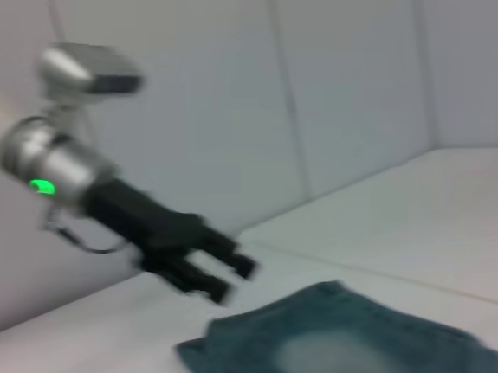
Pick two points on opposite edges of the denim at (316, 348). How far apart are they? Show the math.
Actual span ≈ 31.9 cm
Edges: (177, 348), (487, 348)
Span in pixels = 487 - 177 = 310 px
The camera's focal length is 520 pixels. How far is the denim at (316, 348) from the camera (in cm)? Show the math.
Distance = focal length · actual span / span in pixels = 520 · 31.9 / 310 = 53.5 cm
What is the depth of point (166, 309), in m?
0.733
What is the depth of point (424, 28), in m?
1.093
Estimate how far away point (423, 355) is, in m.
0.455
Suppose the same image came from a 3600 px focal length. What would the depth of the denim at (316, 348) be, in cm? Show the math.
Distance = focal length · actual span / span in pixels = 3600 · 31.9 / 310 = 370.5 cm
